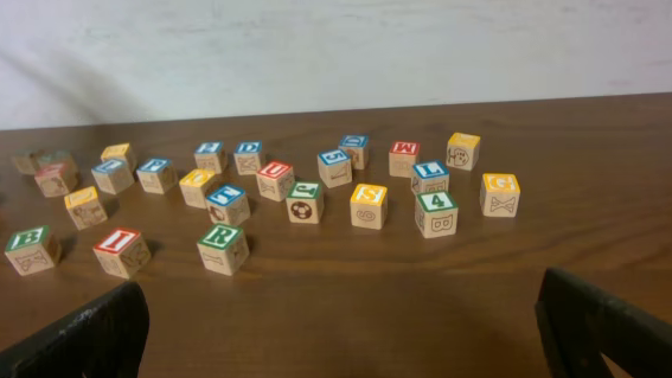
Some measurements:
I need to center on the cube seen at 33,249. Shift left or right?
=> Easy: left.
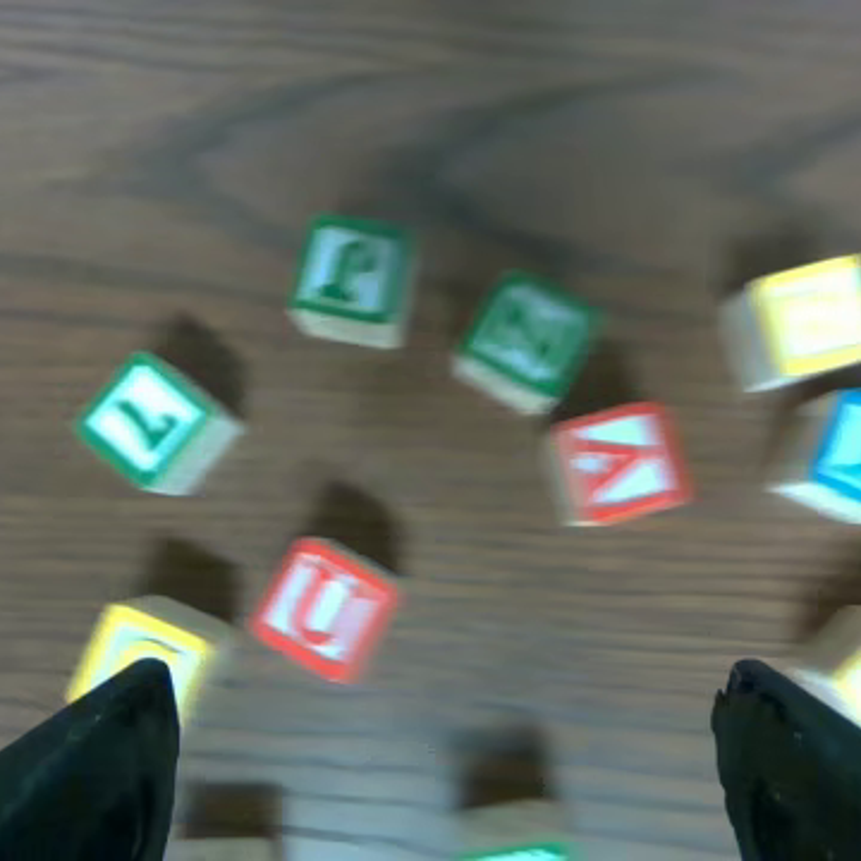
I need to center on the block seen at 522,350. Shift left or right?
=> Easy: right.
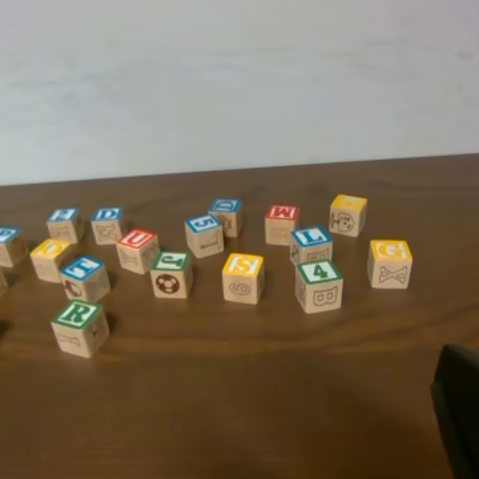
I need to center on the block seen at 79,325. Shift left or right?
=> Easy: left.
